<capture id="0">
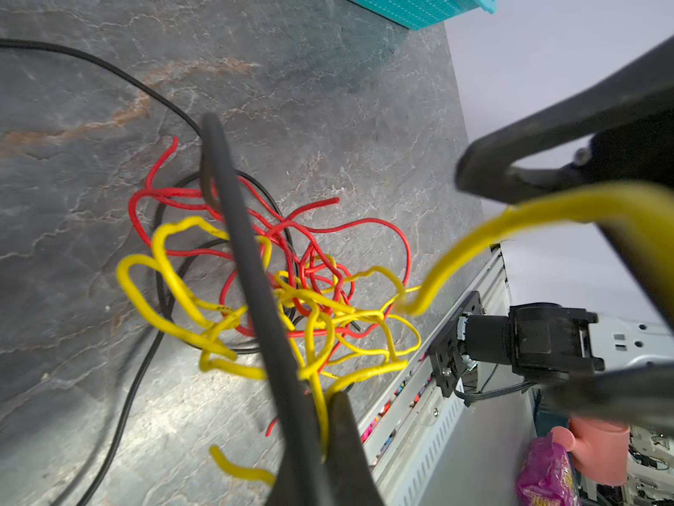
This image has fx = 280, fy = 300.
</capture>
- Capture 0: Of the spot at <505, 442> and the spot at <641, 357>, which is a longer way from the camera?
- The spot at <505, 442>
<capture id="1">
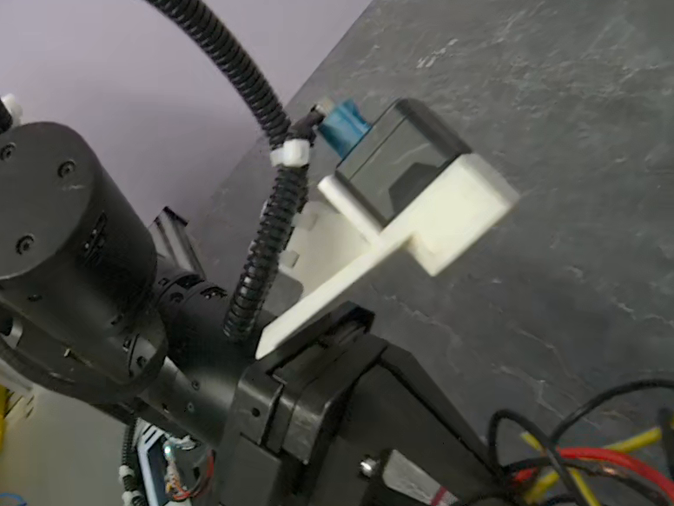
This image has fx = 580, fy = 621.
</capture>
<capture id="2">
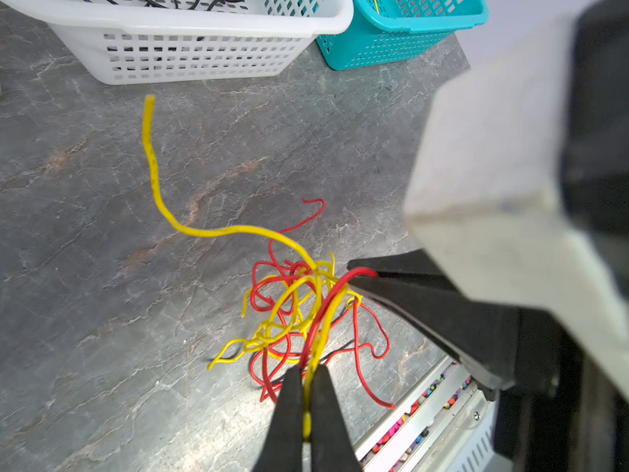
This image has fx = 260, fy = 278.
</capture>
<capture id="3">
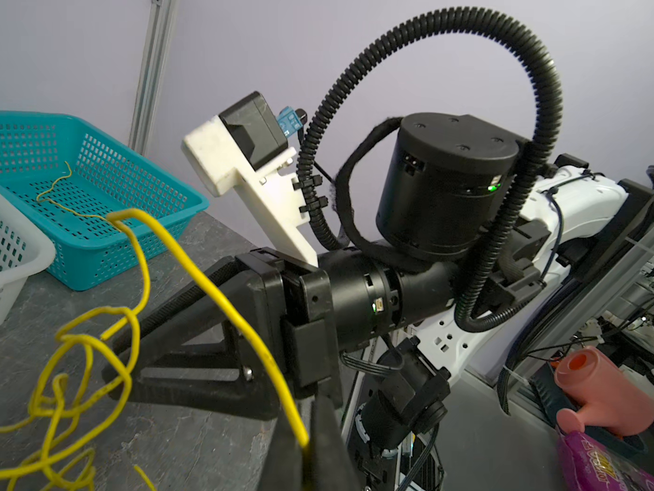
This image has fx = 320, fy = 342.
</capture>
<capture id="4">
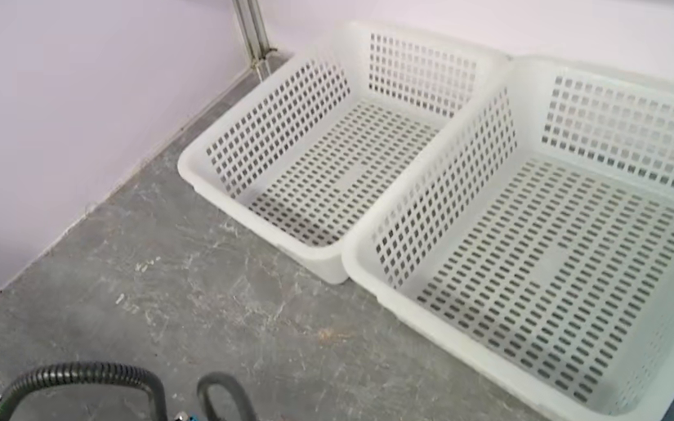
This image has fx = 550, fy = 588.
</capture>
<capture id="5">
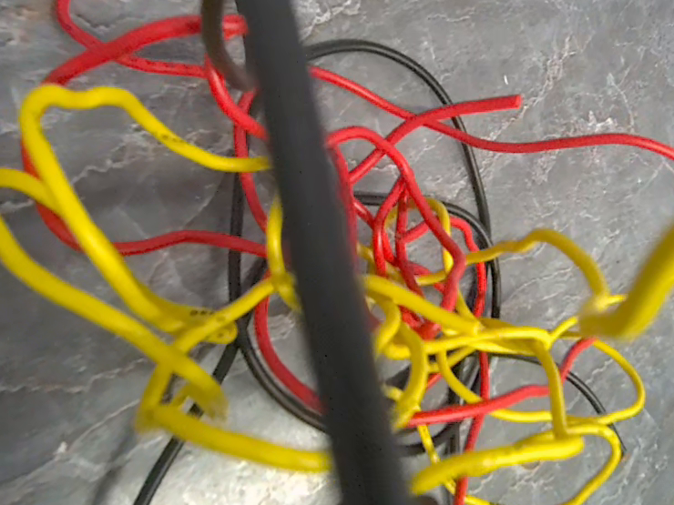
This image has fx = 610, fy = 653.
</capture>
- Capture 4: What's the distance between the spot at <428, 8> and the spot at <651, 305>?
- 0.425 m
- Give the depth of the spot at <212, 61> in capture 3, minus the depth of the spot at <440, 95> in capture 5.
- 0.489 m
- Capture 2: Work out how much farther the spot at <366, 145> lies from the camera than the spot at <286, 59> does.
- 0.089 m
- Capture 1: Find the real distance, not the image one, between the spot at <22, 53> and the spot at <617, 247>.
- 0.556 m
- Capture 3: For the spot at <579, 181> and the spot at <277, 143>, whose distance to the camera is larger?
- The spot at <579, 181>
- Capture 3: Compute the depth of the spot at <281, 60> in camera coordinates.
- 0.661 m
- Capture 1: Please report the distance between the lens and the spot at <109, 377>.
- 0.219 m
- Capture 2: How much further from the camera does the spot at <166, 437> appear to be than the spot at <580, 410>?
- 0.129 m
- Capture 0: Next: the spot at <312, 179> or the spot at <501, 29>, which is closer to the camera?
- The spot at <312, 179>
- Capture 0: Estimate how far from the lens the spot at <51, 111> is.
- 0.127 m
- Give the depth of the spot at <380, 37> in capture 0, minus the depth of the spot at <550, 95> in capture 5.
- 0.126 m
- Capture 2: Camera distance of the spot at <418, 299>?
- 0.107 m
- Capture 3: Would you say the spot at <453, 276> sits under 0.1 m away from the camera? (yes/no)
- No
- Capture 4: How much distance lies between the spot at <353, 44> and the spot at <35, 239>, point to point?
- 0.544 m
